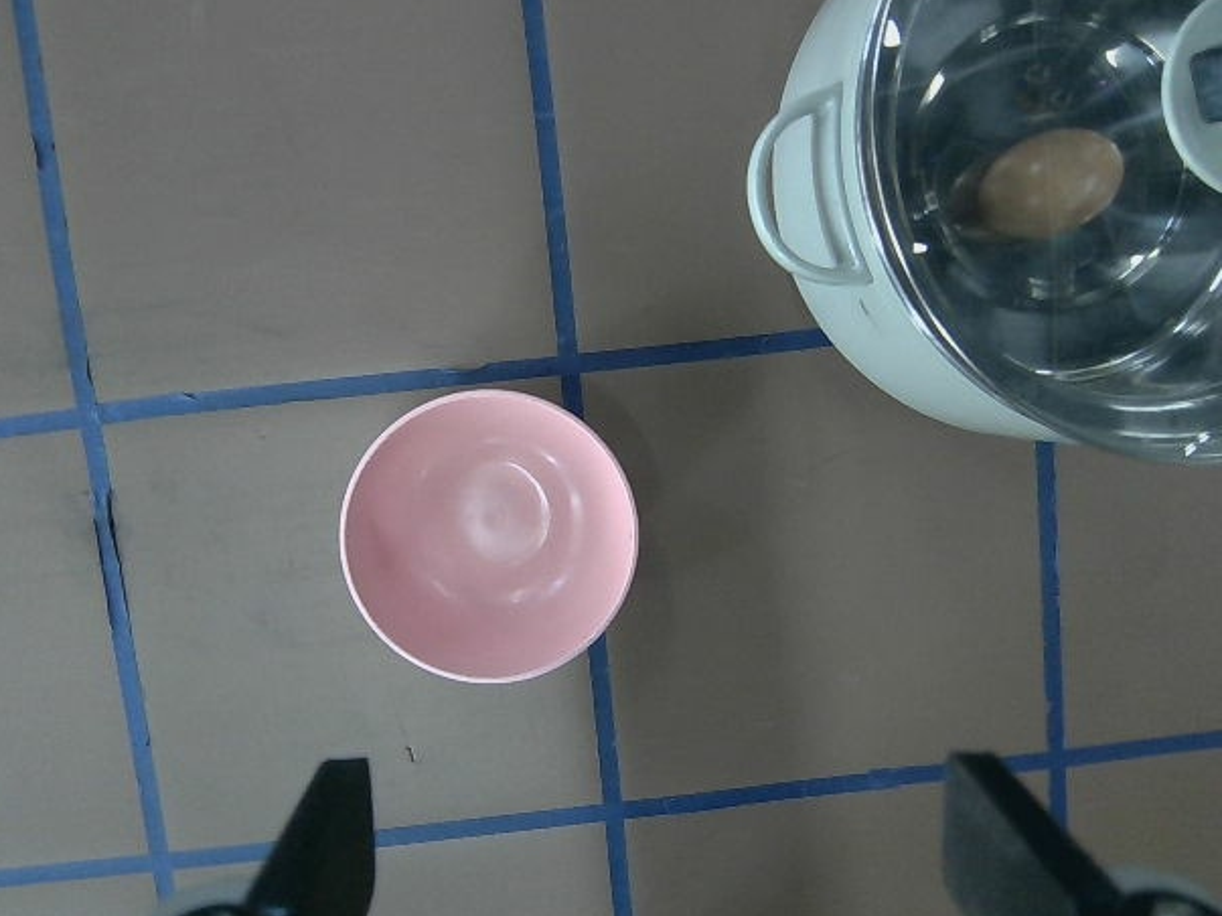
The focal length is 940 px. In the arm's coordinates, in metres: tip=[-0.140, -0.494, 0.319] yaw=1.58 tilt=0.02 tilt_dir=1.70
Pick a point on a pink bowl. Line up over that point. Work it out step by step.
Pink bowl: pixel (489, 513)
Spot straight below the gripper: (591, 500)
Error right in the picture ≈ -0.049 m
Error up in the picture ≈ -0.010 m
Picture right, in the arm's axes = (cos(yaw), sin(yaw)) = (cos(1.58), sin(1.58)) = (-0.009, 1.000)
Picture up, in the arm's axes = (-sin(yaw), cos(yaw)) = (-1.000, -0.009)
Move = error right × picture right + error up × picture up = -0.049 × (-0.009, 1.000) + (-0.010) × (-1.000, -0.009) = (0.010, -0.049) m
Goal = tip + move = (-0.140, -0.494) + (0.010, -0.049) = (-0.130, -0.543) m
Length of the move = √(0.010² + (-0.049)²) = 0.050 m
Lined up before the move (within 0.02 m)? 0.050 ≥ 0.02, so no
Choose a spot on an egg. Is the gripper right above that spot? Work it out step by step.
Egg: pixel (1056, 179)
Spot straight below the gripper: (591, 500)
Error right in the picture ≈ 0.194 m
Error up in the picture ≈ 0.141 m
Picture right, in the arm's axes = (cos(yaw), sin(yaw)) = (cos(1.58), sin(1.58)) = (-0.009, 1.000)
Picture up, in the arm's axes = (-sin(yaw), cos(yaw)) = (-1.000, -0.009)
Move = error right × picture right + error up × picture up = 0.194 × (-0.009, 1.000) + 0.141 × (-1.000, -0.009) = (-0.143, 0.193) m
Goal = tip + move = (-0.140, -0.494) + (-0.143, 0.193) = (-0.283, -0.301) m
Length of the move = √((-0.143)² + 0.193²) = 0.240 m
Lined up (within 0.02 m)? 0.240 ≥ 0.02, so no
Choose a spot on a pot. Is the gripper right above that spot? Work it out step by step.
Pot: pixel (985, 169)
Spot straight below the gripper: (591, 500)
Error right in the picture ≈ 0.174 m
Error up in the picture ≈ 0.149 m
Picture right, in the arm's axes = (cos(yaw), sin(yaw)) = (cos(1.58), sin(1.58)) = (-0.009, 1.000)
Picture up, in the arm's axes = (-sin(yaw), cos(yaw)) = (-1.000, -0.009)
Move = error right × picture right + error up × picture up = 0.174 × (-0.009, 1.000) + 0.149 × (-1.000, -0.009) = (-0.151, 0.173) m
Goal = tip + move = (-0.140, -0.494) + (-0.151, 0.173) = (-0.291, -0.321) m
Length of the move = √((-0.151)² + 0.173²) = 0.230 m
Lined up (within 0.02 m)? 0.230 ≥ 0.02, so no
